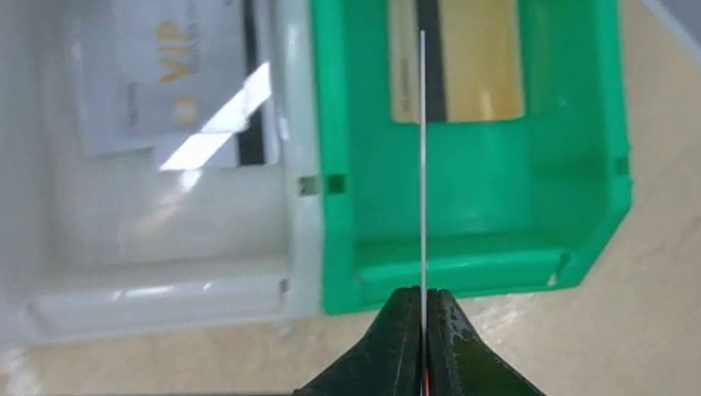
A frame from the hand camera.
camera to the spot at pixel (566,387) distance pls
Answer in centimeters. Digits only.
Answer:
32.6
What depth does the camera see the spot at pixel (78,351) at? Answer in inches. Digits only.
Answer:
12.1
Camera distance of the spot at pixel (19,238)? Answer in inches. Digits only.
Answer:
10.1
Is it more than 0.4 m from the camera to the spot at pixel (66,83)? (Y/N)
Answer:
N
